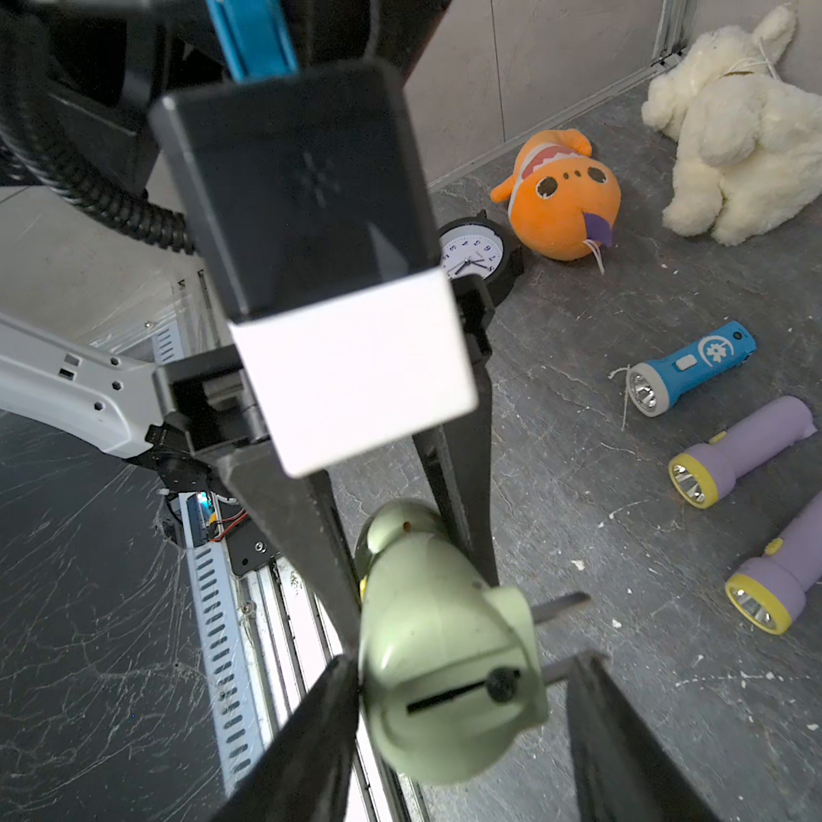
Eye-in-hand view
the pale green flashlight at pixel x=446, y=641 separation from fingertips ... 0.008 meters
